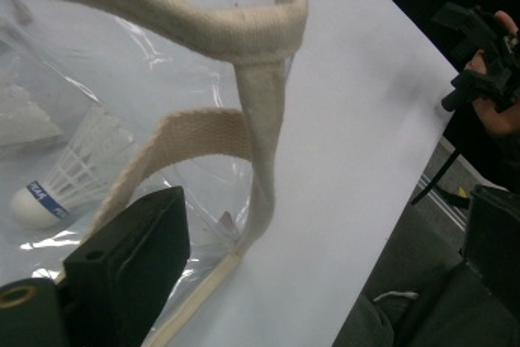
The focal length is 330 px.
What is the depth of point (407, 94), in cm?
47.6
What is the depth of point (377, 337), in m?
0.423
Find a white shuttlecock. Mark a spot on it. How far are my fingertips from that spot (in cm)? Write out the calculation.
Where the fingertips would meet: pixel (322, 203), depth ≈ 11.4 cm
White shuttlecock: pixel (77, 181), depth ≈ 22.0 cm
Forward = object depth - fingertip depth = 22.0 - 11.4 = 10.6 cm
Right of the fingertips ≈ -15.6 cm
Down from the fingertips ≈ -0.7 cm
Total distance = √(forward² + right² + down²) = √(10.6² + (-15.6)² + (-0.7)²) = 18.9 cm
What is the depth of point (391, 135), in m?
0.417
